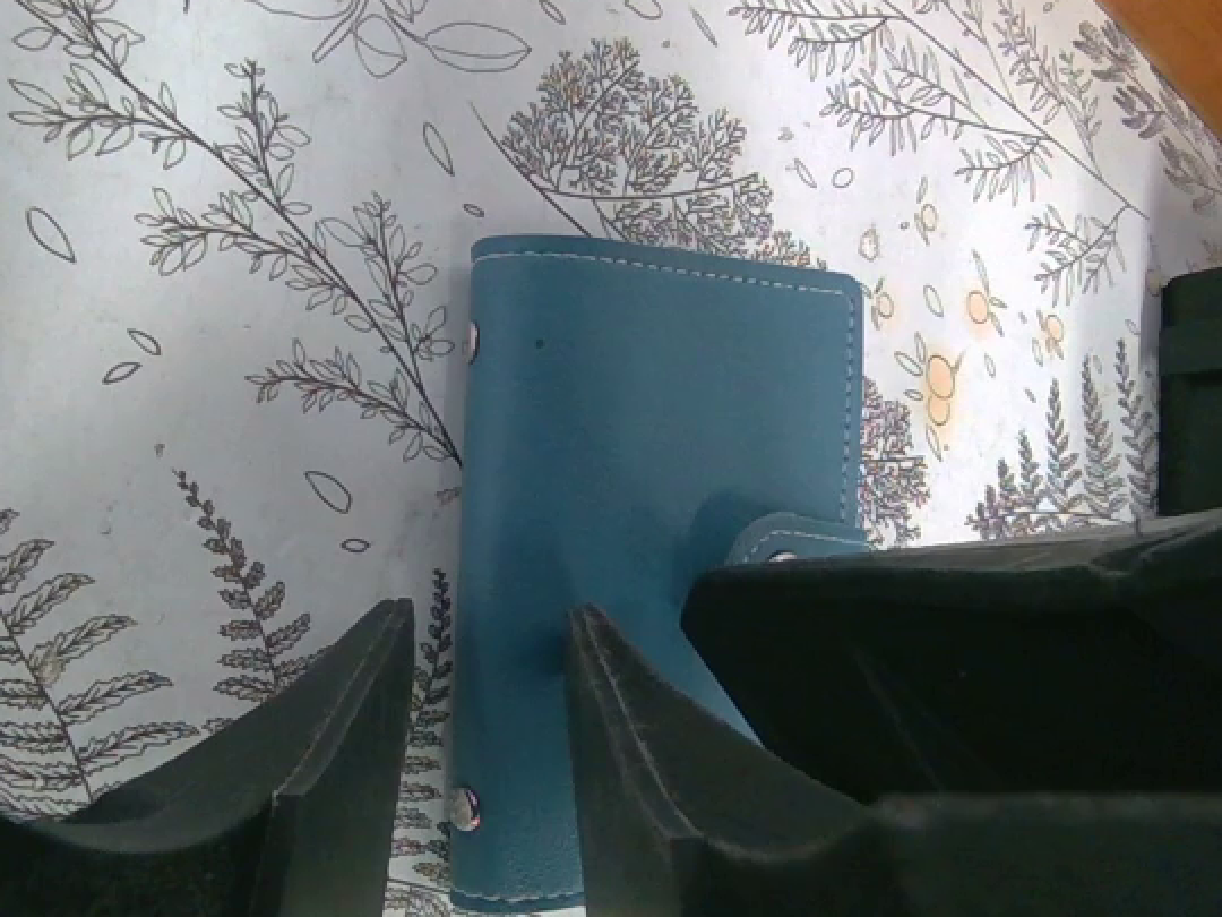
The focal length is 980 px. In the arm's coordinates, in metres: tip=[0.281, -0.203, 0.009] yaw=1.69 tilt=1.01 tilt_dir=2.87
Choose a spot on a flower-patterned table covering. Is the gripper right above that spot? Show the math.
Flower-patterned table covering: at (14, 218)
Where the gripper would land: (488, 624)
Offset right in the picture ≈ -0.066 m
Offset up in the picture ≈ 0.055 m
Picture right, in the arm's axes = (cos(yaw), sin(yaw)) = (cos(1.69), sin(1.69)) = (-0.119, 0.993)
Picture up, in the arm's axes = (-sin(yaw), cos(yaw)) = (-0.993, -0.119)
Move = offset right × picture right + offset up × picture up = -0.066 × (-0.119, 0.993) + 0.055 × (-0.993, -0.119) = (-0.047, -0.072) m
Goal = tip + move = (0.281, -0.203) + (-0.047, -0.072) = (0.234, -0.275) m
Distance to move = √((-0.047)² + (-0.072)²) = 0.086 m
Lined up (within 0.02 m)? 0.086 ≥ 0.02, so no
